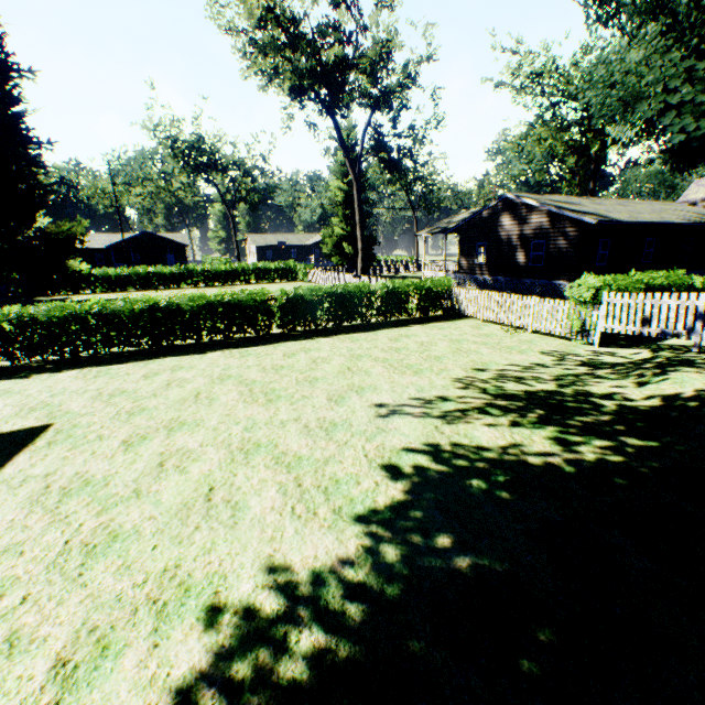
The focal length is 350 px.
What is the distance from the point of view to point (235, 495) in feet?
16.3

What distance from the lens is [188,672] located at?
2.87 m

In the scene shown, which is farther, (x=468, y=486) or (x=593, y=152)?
(x=593, y=152)

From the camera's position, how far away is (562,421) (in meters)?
6.80

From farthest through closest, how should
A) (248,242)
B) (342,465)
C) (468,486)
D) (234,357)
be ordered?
(248,242)
(234,357)
(342,465)
(468,486)

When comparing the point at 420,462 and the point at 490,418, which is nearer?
the point at 420,462

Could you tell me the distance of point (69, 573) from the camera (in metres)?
3.79

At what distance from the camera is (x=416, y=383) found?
29.0 feet

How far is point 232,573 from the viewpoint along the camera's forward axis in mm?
3748

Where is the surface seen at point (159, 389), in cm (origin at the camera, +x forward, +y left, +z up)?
(889, 488, -93)

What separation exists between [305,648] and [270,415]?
4652 millimetres

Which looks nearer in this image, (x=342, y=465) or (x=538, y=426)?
(x=342, y=465)

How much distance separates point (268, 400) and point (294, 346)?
471cm

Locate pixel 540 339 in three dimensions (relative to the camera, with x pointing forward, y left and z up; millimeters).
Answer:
(12688, -6760, 456)

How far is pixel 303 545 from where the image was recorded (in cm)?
407

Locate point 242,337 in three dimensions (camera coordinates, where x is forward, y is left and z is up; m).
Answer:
(14.07, 4.37, 0.59)

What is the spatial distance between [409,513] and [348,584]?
1243 mm

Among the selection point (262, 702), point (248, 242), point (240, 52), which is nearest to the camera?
point (262, 702)

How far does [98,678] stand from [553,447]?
633cm

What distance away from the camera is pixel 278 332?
48.8 feet

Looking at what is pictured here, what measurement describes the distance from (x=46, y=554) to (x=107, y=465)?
5.97 ft

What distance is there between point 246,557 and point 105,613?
1.32 metres

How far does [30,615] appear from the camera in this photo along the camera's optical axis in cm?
336
